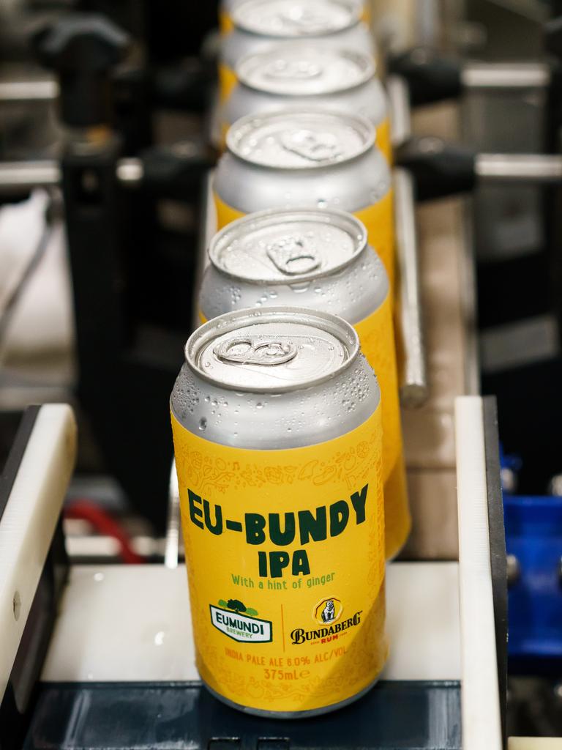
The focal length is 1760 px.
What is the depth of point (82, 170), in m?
0.91
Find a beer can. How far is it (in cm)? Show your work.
Position in the image: (282, 511)
Endpoints: (270, 310), (297, 715)
Size in pixels = √((297 − 270)² + (715 − 310)²) = 406 px
Physical size ≈ 12.5 cm
Depth = focal length × physical size / size in pixels = 1760 × 12.5 / 406 = 54.2 cm
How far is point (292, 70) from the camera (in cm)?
73.5
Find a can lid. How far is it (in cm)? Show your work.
Position in the image: (272, 349)
Endpoints: (185, 354), (357, 345)
Size in pixels = √((357 − 185)² + (354 − 345)²) = 172 px
Physical size ≈ 5.4 cm
Depth = focal length × physical size / size in pixels = 1760 × 5.4 / 172 = 55.3 cm
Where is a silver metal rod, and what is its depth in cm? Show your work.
Position in the image: (407, 255)
Endpoints: (396, 75), (416, 406)
Size in pixels = √((416 − 396)² + (406 − 75)²) = 332 px
Physical size ≈ 14.7 cm
Depth = focal length × physical size / size in pixels = 1760 × 14.7 / 332 = 77.9 cm
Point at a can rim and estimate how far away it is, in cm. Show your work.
Position in the image: (272, 317)
Endpoints: (185, 346), (357, 338)
Size in pixels = √((357 − 185)² + (346 − 338)²) = 172 px
Physical size ≈ 5.4 cm
Depth = focal length × physical size / size in pixels = 1760 × 5.4 / 172 = 55.3 cm
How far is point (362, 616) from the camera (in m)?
0.57
